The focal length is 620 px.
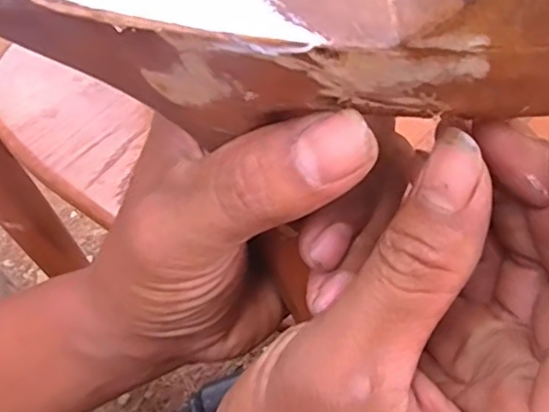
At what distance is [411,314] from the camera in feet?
0.462

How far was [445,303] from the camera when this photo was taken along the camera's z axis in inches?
5.56

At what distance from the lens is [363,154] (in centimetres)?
13.1

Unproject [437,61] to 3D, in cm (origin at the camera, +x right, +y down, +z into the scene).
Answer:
(3.1, -2.8, 11.5)

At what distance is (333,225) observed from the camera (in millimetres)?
164

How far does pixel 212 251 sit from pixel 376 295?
42 mm

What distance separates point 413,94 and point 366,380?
64mm

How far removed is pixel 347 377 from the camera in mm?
139

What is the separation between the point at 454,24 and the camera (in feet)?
0.348

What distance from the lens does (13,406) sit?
0.255 meters

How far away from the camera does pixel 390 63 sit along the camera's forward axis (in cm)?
11.7

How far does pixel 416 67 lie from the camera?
0.383 ft

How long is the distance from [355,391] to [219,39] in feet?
0.264

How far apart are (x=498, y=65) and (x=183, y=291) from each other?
0.328 ft

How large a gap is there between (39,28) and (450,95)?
8.6cm

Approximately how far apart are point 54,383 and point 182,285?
100 mm

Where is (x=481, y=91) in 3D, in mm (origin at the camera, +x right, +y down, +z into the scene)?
(43, -24, 122)

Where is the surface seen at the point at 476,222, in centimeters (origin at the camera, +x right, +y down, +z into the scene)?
(4.6, 0.4, 13.7)
